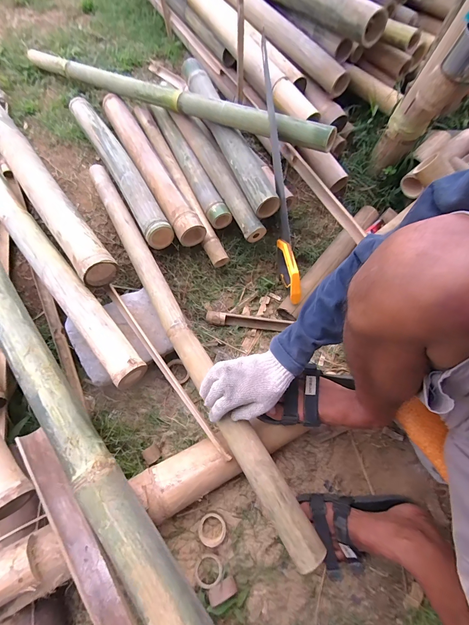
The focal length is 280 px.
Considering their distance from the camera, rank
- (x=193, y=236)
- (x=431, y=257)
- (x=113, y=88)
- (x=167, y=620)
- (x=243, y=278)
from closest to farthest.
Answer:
(x=431, y=257)
(x=167, y=620)
(x=193, y=236)
(x=243, y=278)
(x=113, y=88)

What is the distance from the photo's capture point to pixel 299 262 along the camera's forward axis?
0.847 meters

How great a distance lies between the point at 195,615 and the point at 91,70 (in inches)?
52.88

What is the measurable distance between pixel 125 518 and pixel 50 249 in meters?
0.565

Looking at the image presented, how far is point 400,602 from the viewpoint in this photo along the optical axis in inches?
20.88

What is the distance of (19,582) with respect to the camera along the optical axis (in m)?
0.399

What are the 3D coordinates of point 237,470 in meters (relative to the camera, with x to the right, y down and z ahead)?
(0.006, 0.293, 0.521)

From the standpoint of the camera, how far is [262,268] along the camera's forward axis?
2.709 feet

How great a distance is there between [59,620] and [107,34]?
1860 mm

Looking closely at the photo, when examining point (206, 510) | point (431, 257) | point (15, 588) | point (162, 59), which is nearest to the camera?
point (431, 257)

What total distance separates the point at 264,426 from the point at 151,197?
24.38 inches

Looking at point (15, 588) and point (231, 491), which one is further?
point (231, 491)

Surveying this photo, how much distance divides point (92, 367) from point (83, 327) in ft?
0.421

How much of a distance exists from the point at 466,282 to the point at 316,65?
913 millimetres

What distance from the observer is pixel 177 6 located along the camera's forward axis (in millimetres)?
1064

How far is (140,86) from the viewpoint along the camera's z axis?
2.715 feet

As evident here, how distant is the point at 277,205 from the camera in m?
0.692

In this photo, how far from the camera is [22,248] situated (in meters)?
0.638

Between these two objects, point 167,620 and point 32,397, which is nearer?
point 167,620

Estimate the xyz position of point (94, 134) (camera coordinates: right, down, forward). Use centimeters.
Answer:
(-40.8, -52.0, 81.9)

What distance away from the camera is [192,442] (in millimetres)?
623

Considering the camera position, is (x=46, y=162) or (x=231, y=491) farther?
(x=46, y=162)

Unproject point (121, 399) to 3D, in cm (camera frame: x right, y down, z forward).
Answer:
(-27.4, 21.1, 67.8)
